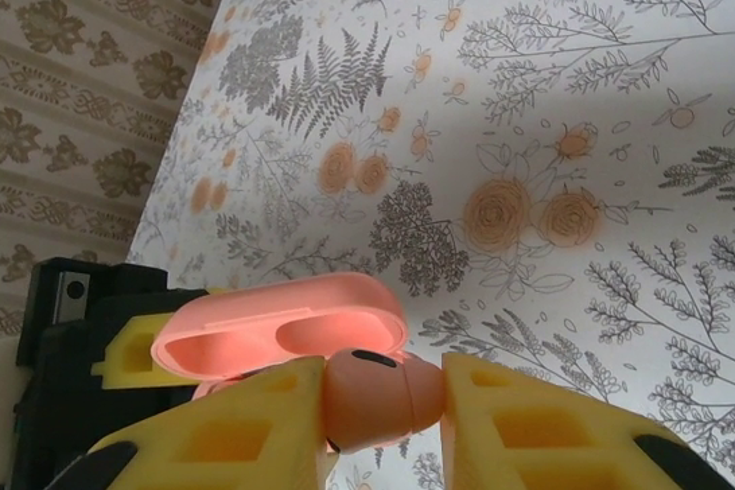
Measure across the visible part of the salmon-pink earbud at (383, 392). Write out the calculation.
Physical size ≈ 1.4 cm
Edges: (383, 356), (383, 443)
Size in pixels = 443 - 356 = 87 px
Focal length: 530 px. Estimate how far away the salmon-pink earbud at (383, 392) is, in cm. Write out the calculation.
Distance from the camera = focal length * physical size / size in pixels = 530 * 1.4 / 87 = 8.5 cm
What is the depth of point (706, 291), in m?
0.198
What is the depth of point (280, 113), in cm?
47.5
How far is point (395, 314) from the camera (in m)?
0.108
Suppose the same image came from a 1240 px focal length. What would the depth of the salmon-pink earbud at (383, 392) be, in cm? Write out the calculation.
Distance from the camera = focal length * physical size / size in pixels = 1240 * 1.4 / 87 = 20.0 cm
